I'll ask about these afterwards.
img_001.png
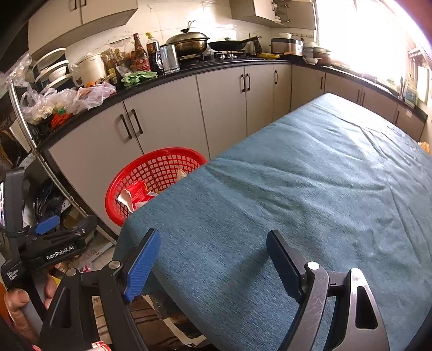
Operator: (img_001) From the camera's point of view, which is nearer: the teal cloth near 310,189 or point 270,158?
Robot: The teal cloth near 310,189
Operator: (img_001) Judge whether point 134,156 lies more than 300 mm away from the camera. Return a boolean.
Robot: True
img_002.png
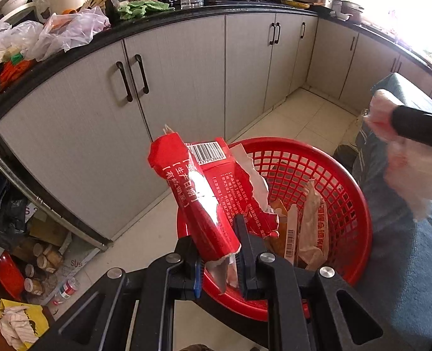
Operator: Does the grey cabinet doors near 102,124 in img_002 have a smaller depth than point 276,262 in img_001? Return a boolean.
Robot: False
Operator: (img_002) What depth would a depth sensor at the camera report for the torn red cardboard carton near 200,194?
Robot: 87 mm
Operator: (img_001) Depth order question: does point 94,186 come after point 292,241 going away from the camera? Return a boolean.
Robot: True
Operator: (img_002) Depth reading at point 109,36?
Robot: 316 mm
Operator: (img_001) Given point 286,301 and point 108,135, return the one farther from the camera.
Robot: Point 108,135
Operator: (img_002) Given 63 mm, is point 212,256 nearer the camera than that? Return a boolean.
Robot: False
